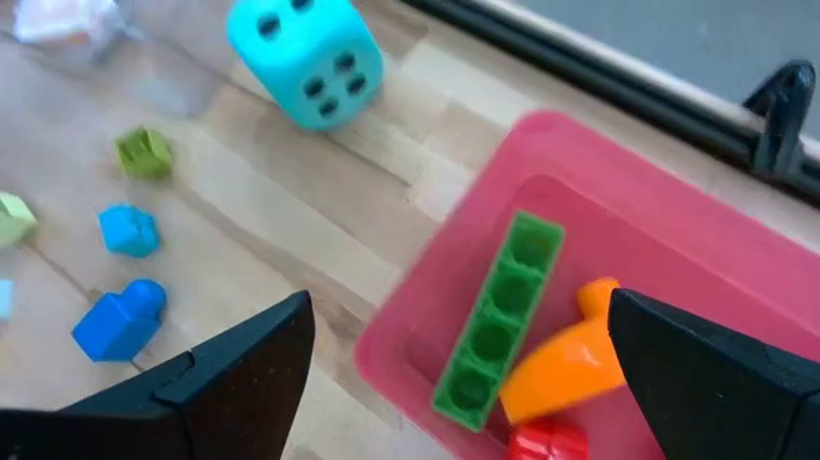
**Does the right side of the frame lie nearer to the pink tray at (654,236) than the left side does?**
yes

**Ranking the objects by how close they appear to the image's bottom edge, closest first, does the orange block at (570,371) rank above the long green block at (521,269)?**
yes

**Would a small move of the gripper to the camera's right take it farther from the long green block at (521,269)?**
no

